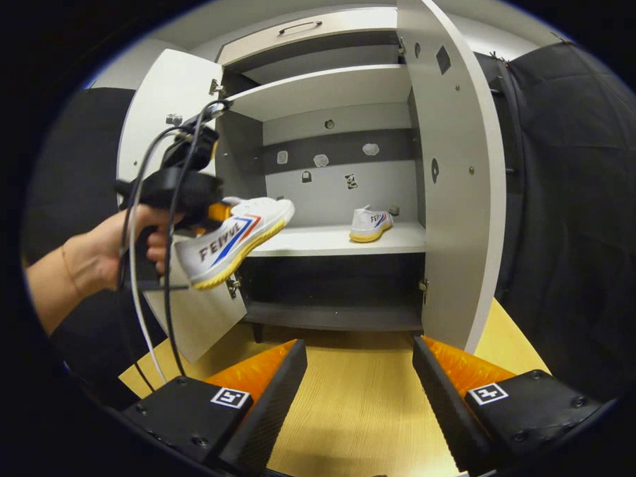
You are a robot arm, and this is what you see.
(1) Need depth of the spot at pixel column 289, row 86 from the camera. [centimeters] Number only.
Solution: 41.6
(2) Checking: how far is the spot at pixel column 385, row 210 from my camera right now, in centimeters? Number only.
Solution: 67.0
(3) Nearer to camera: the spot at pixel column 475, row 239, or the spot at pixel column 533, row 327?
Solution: spot at pixel column 475, row 239
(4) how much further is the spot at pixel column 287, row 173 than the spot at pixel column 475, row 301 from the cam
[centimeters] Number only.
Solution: 55.6
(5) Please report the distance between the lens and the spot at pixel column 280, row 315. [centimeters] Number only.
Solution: 55.0
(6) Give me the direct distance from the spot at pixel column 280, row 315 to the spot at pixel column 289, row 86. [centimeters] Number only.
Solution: 64.5
